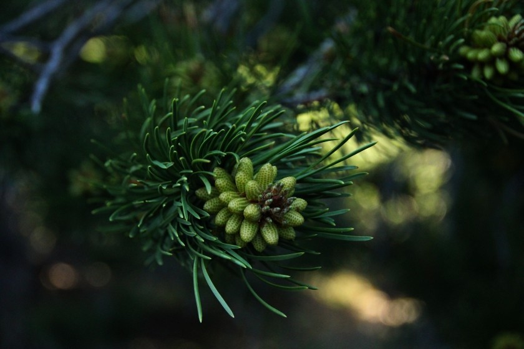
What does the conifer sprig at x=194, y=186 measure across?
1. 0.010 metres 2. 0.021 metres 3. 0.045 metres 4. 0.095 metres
4
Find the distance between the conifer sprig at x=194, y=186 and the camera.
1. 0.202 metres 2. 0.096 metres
1
